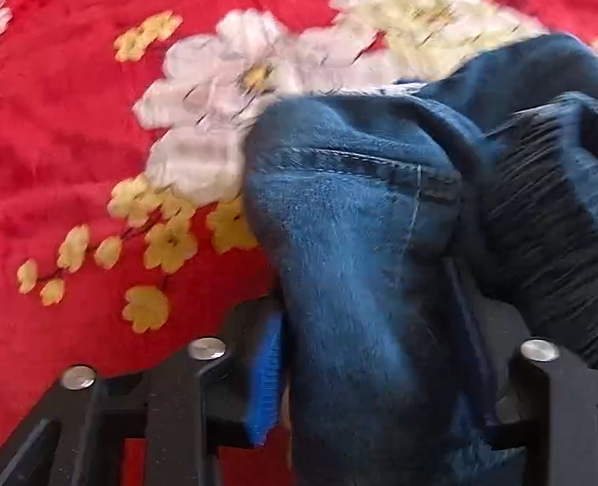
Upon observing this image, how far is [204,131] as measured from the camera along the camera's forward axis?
0.22 meters

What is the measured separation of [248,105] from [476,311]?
17.7 cm

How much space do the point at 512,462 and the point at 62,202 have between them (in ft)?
0.74

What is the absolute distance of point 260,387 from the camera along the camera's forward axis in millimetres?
79

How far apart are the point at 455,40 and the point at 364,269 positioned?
220mm

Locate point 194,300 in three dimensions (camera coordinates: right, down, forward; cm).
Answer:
(-4.3, 2.5, 17.9)

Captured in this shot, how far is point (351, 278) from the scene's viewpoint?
105mm

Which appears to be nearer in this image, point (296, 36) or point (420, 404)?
point (420, 404)

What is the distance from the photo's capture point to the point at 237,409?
2.89 inches

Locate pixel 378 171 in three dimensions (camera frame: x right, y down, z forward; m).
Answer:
(0.023, -0.020, 0.123)

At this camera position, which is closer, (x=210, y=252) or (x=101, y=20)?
(x=210, y=252)

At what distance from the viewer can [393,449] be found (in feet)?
0.30

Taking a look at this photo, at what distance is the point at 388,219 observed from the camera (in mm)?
118

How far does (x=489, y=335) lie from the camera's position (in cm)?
8.2

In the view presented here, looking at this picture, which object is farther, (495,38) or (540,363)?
(495,38)

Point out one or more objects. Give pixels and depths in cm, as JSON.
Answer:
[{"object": "blue denim pants", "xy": [370, 247], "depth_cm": 11.3}, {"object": "red blanket", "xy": [85, 106], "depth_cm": 23.5}]

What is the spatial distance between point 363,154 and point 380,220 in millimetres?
21

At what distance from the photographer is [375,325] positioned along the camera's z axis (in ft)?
0.33
